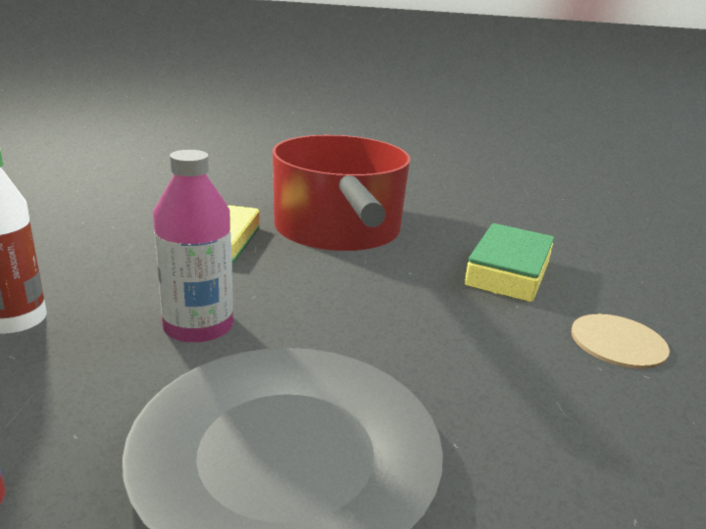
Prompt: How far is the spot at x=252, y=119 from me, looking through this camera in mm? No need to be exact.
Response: 1270 millimetres

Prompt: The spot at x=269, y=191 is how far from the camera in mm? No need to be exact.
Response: 893 millimetres

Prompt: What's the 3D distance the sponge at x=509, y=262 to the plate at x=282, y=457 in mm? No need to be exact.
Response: 344 millimetres

